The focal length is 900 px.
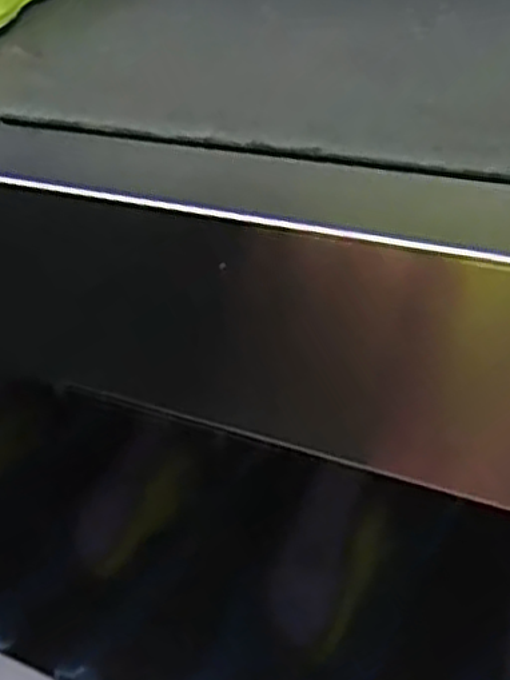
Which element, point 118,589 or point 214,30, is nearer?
point 214,30

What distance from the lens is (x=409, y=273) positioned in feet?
1.98

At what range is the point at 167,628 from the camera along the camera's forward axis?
72.5 cm

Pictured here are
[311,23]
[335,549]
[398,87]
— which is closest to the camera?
[398,87]

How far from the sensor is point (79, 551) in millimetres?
783

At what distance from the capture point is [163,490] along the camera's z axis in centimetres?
80.5

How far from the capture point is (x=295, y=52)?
43.0 cm

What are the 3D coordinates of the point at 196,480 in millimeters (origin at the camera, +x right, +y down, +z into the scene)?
(-53, 129, 812)

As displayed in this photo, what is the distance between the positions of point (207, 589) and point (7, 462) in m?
0.25

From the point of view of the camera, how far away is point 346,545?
2.455 feet

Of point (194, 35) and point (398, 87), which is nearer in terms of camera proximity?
point (398, 87)

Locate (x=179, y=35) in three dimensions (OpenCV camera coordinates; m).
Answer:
(-0.038, -0.148, 0.460)

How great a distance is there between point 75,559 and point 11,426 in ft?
0.59

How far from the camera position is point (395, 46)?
0.42 m

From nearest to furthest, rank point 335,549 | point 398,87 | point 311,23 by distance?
point 398,87 < point 311,23 < point 335,549

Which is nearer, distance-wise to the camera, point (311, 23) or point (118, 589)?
point (311, 23)

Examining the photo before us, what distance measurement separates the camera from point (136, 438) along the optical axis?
32.80 inches

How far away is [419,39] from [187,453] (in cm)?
48.1

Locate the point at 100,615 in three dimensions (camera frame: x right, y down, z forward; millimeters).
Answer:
(-132, 235, 743)

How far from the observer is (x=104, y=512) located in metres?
0.80

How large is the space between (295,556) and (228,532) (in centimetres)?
6.5

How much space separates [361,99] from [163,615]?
1.603 ft

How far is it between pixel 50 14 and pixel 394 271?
262 mm
